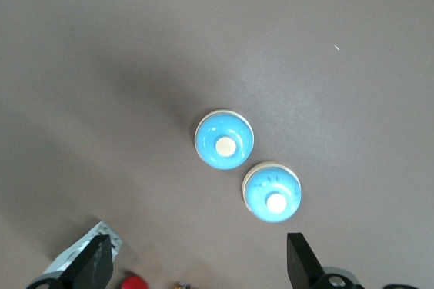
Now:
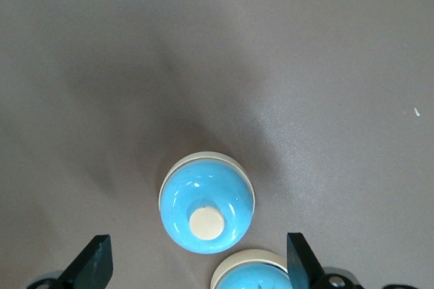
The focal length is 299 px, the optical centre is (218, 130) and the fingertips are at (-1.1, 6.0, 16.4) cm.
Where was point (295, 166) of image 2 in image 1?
[272, 103]
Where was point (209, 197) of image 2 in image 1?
[223, 133]
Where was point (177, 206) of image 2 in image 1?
[206, 143]
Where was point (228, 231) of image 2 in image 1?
[239, 149]
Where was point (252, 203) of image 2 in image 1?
[250, 131]
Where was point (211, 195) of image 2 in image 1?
[224, 131]
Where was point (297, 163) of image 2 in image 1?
[272, 101]
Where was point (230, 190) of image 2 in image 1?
[234, 126]
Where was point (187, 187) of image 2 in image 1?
[209, 131]
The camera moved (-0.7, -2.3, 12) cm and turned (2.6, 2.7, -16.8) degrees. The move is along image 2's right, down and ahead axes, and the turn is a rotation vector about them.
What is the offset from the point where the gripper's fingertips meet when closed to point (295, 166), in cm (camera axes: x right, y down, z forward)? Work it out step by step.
In image 1: (272, 103)
Lens distortion: small
With the camera's turn undone = (272, 103) rotated by (-2.6, -2.7, 16.8) degrees = (261, 131)
Parallax in y = 131 - 166 = -35 px
Pixels from centre = 131 - 130 = 1 px
Depth = (focal length * move down - pixels from centre * move ahead) / parallax = (299 * (-2.3) - 1 * 12) / (-35) = (-687.7 - 12) / (-35) = -699.7 / (-35) = 20.0 cm
Right of the camera = (x - centre x) * depth / focal length = (295 - 218) * 20.0 / 299 = 5.2 cm
Down from the camera = (y - centre y) * depth / focal length = (166 - 130) * 20.0 / 299 = 2.4 cm
From the fingertips = (right, down, depth) - fingertips = (5.2, 2.4, 20.0) - (-1.1, 6.0, 16.4) = (6.3, -3.6, 3.6) cm
Between the fingers? no
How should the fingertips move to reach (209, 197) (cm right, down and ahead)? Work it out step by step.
In image 1: (223, 133)
Lens distortion: small
With the camera's turn undone = (223, 133) rotated by (-2.6, -2.7, 16.8) degrees = (206, 146)
Parallax in y = 146 - 197 = -51 px
Pixels from centre = 146 - 130 = 16 px
Depth = (focal length * move down - pixels from centre * move ahead) / parallax = (299 * (-2.3) - 16 * 12) / (-51) = (-687.7 - 192) / (-51) = -879.7 / (-51) = 17.2 cm
Right of the camera = (x - centre x) * depth / focal length = (209 - 218) * 17.2 / 299 = -0.5 cm
Down from the camera = (y - centre y) * depth / focal length = (197 - 130) * 17.2 / 299 = 3.9 cm
From the fingertips = (right, down, depth) - fingertips = (-0.5, 3.9, 17.2) - (-1.1, 6.0, 16.4) = (0.6, -2.1, 0.8) cm
Between the fingers? no
